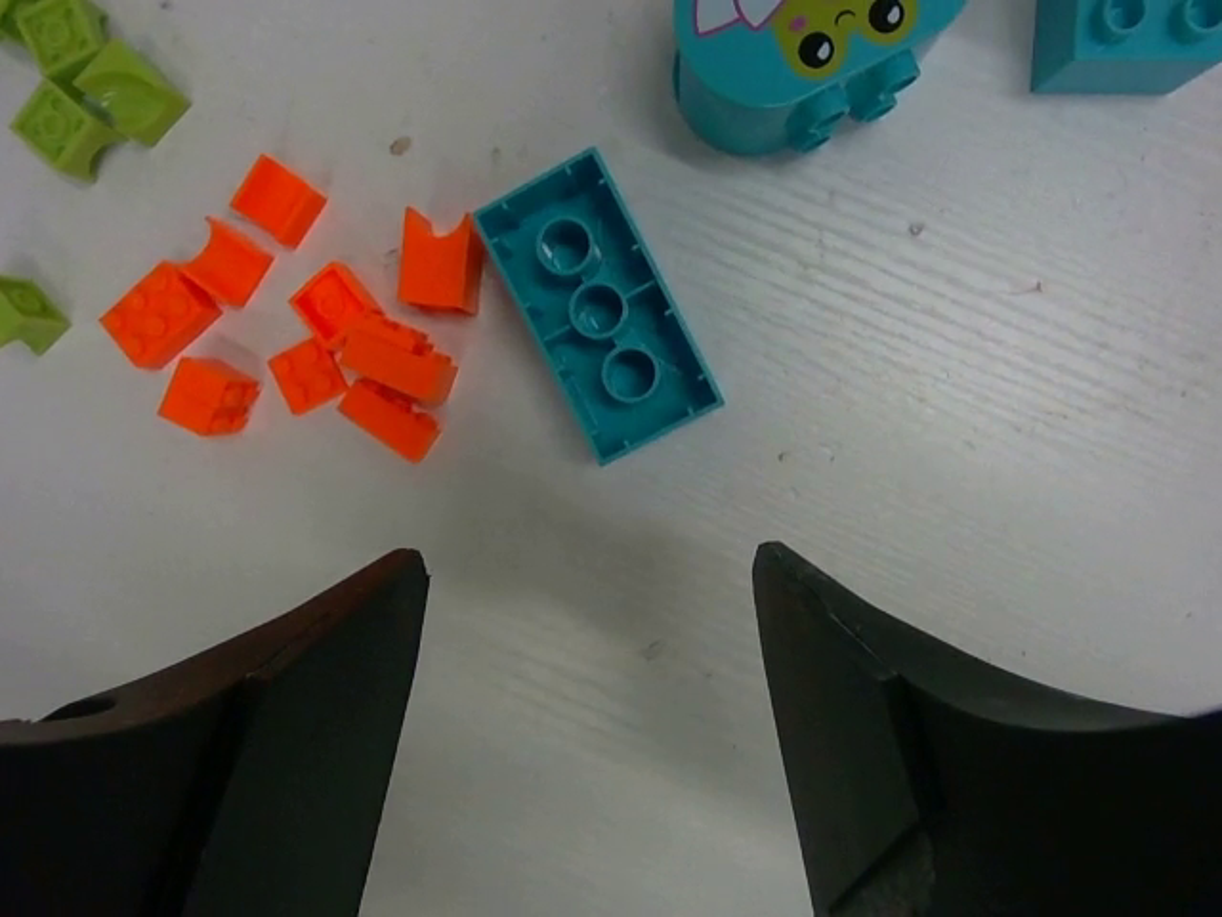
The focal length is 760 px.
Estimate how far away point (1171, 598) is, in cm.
18.7
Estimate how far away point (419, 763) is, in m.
0.205
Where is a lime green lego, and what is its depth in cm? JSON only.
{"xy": [142, 104], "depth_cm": 18.3}
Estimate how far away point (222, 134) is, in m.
0.191
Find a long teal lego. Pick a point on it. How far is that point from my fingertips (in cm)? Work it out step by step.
Where the fingertips would meet: pixel (588, 561), depth: about 14.9 cm
Long teal lego: pixel (569, 256), depth: about 17.4 cm
Forward = object depth - fingertip depth = 17.4 - 14.9 = 2.5 cm
Right of the fingertips: about -0.5 cm
Down from the fingertips: about -6.7 cm
Distance = sqrt(forward^2 + right^2 + down^2) = sqrt(2.5^2 + (-0.5)^2 + (-6.7)^2) = 7.2 cm
